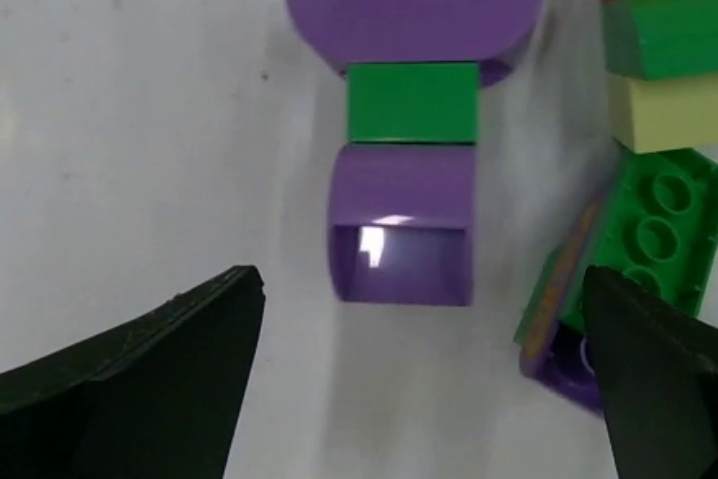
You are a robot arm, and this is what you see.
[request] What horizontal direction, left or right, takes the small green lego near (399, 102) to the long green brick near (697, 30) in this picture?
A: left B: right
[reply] B
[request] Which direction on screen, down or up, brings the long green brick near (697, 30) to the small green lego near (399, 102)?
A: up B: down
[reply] B
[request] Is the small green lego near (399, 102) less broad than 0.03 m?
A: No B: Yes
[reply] B
